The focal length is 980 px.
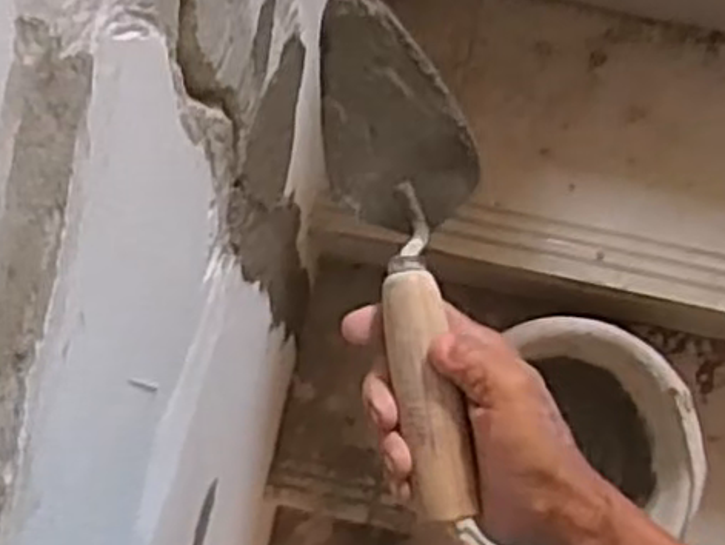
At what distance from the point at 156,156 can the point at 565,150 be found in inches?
23.10

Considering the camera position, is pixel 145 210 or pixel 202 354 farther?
pixel 202 354

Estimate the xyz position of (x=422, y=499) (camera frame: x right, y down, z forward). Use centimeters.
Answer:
(3.0, 11.2, 48.4)

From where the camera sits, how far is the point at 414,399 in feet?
1.590

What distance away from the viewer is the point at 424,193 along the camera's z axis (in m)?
0.524

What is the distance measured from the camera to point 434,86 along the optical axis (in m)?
0.506

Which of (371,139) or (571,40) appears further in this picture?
(571,40)

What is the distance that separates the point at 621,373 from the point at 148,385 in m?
0.578

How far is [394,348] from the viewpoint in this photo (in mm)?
491

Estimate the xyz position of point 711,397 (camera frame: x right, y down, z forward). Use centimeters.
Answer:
(38.3, 13.7, 107.4)

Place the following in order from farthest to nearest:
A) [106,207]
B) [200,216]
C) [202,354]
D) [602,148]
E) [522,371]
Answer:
[602,148]
[202,354]
[200,216]
[522,371]
[106,207]

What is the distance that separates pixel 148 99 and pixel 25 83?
11.5 centimetres

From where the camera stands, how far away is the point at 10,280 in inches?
11.65

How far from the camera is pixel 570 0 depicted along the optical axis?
0.945 meters

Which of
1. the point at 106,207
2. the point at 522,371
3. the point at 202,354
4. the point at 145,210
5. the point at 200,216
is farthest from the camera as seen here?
the point at 202,354

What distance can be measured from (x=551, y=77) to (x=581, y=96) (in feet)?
0.109

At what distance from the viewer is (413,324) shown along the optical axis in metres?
0.487

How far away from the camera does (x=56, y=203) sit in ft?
1.043

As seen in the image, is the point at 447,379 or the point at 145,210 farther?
the point at 447,379

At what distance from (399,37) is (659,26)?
20.76 inches

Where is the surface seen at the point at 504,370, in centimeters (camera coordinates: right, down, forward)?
(6.8, 4.7, 46.8)

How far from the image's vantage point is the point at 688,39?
944 mm

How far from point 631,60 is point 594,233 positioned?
16.9cm
